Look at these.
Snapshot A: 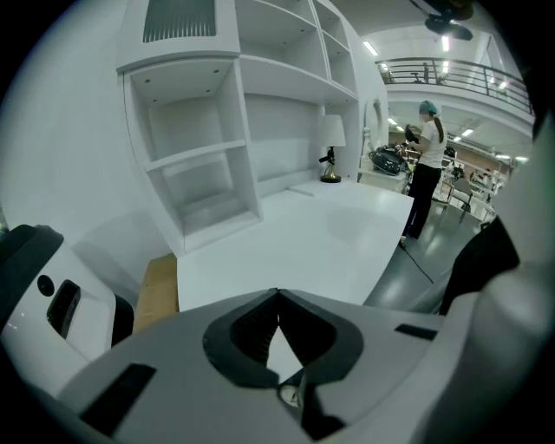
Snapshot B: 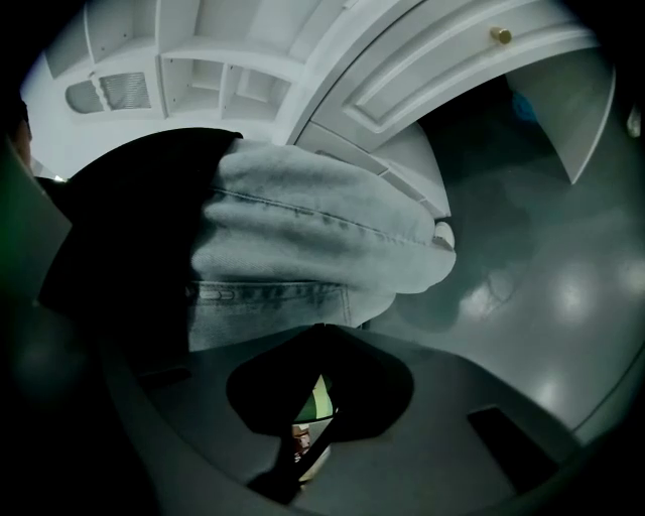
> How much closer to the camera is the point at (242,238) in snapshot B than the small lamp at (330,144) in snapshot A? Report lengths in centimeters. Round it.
57 cm.
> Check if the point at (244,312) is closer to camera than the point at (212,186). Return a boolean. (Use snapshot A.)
True
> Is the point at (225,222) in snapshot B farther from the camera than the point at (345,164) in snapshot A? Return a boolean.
False
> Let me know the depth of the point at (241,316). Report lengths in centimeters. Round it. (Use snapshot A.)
6 cm.
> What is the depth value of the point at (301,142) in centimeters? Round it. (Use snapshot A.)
75 cm.
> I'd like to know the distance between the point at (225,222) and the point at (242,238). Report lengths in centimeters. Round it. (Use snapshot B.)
2 cm.
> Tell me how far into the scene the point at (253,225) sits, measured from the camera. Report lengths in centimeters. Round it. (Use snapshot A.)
47 cm.
